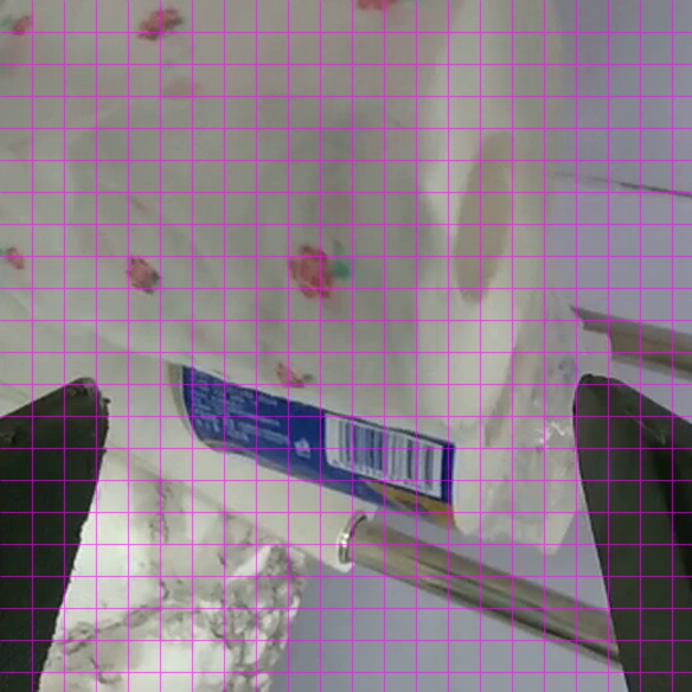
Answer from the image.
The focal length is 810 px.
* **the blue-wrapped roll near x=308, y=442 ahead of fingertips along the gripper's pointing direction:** 4.8 centimeters
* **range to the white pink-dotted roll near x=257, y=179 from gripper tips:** 4.1 centimeters
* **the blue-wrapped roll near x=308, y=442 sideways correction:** left: 1.4 centimeters
